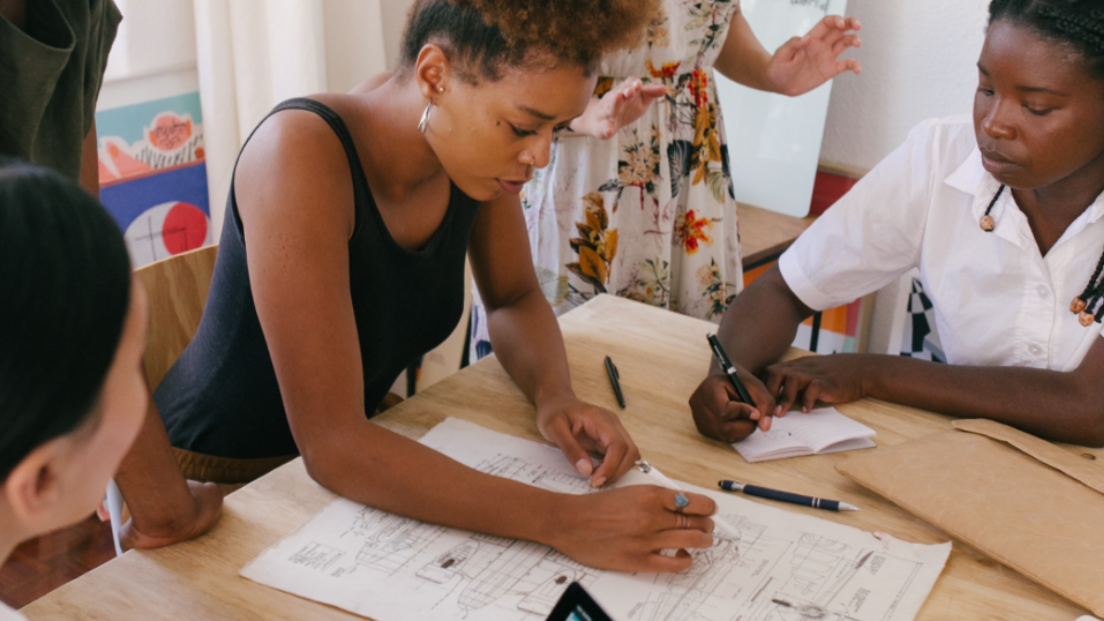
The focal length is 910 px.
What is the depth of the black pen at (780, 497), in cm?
104.8
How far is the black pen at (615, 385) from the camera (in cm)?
131.1
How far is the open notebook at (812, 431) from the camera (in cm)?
118.3
